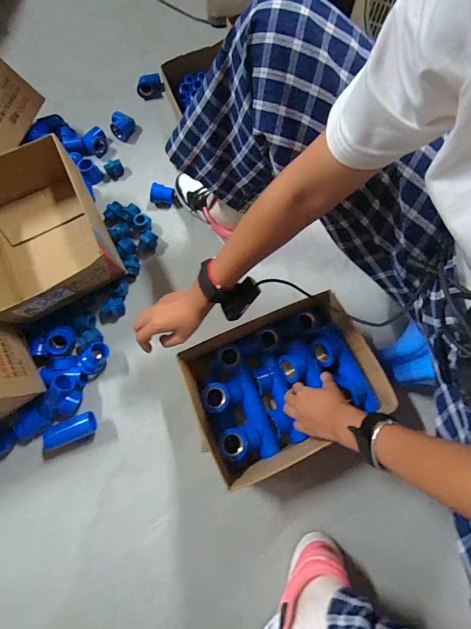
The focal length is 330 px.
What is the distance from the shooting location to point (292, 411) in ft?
1.86

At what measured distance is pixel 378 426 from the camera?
426mm

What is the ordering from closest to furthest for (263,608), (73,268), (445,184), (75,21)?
(445,184) < (263,608) < (73,268) < (75,21)

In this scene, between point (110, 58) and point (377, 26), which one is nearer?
point (377, 26)

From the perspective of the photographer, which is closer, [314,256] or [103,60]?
[314,256]

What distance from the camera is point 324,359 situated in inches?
24.26

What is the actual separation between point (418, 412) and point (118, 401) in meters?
0.57

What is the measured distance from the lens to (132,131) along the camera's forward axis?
2.715 ft

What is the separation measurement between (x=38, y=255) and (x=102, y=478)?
0.46 metres

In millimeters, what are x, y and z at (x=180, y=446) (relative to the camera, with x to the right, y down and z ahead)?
(-105, 239, 671)

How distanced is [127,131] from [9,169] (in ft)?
1.05

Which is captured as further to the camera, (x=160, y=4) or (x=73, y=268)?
(x=160, y=4)

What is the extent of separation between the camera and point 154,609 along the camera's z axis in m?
0.60

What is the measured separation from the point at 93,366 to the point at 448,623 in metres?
0.75

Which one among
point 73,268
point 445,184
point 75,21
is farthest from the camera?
point 75,21

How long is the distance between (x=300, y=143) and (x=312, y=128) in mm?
22

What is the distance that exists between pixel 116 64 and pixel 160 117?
0.39 m

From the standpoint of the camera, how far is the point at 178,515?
2.105 feet

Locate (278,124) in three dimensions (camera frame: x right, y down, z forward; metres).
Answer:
(0.049, -0.221, 0.351)

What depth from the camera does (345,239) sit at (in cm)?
44.7

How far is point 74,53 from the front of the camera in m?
0.96

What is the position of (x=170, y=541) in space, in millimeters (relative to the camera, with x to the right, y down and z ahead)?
(-112, 375, 631)

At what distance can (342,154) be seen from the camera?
0.27 meters
